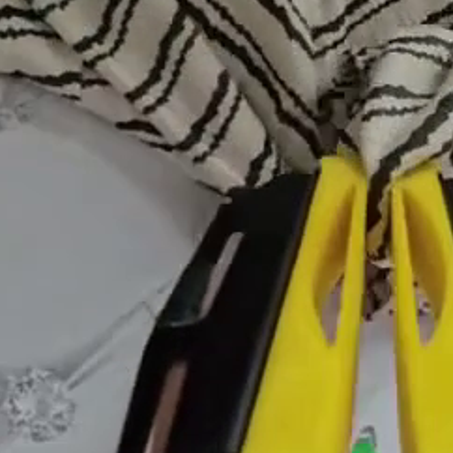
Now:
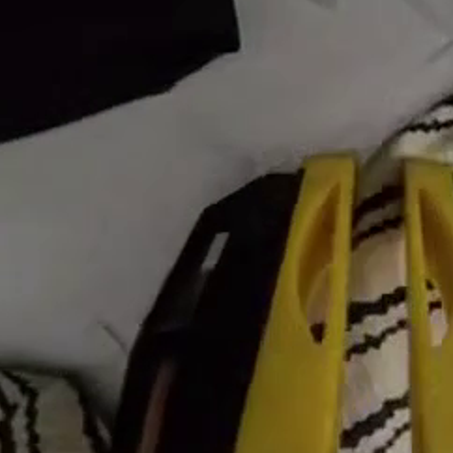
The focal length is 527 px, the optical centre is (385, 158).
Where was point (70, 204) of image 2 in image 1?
out of view
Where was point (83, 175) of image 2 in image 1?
out of view
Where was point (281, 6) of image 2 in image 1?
out of view
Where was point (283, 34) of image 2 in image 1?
out of view
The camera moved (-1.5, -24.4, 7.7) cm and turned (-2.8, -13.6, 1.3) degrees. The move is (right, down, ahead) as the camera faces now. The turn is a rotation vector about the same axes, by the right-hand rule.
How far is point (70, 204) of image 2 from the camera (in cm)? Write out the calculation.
Same point in image 1: out of view, so can't triangulate
Depth ≈ 14.6 cm
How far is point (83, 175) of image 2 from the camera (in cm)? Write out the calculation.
Same point in image 1: out of view, so can't triangulate
Depth ≈ 14.8 cm
